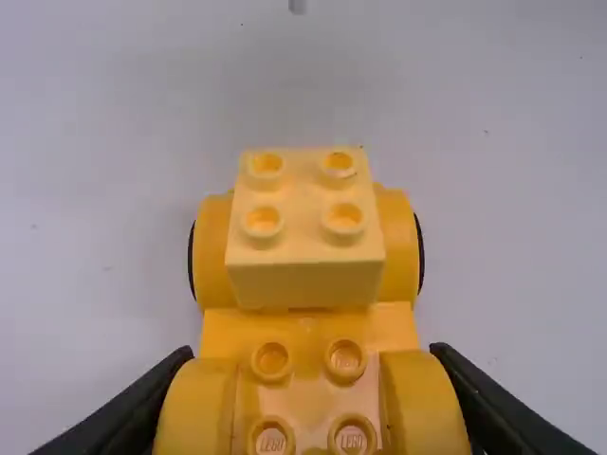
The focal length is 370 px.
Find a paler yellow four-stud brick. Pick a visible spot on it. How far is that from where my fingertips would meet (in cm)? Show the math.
Where the fingertips would meet: pixel (313, 365), depth: about 9.5 cm
Paler yellow four-stud brick: pixel (305, 227), depth: about 7.8 cm
Ahead = object depth - fingertip depth = 7.8 - 9.5 = -1.7 cm
Right of the fingertips: about -0.2 cm
Down from the fingertips: about -3.5 cm
Total distance = sqrt(ahead^2 + right^2 + down^2) = sqrt((-1.7)^2 + (-0.2)^2 + (-3.5)^2) = 3.9 cm
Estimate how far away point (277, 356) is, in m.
0.082
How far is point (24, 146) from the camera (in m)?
0.158
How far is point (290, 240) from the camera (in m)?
0.076
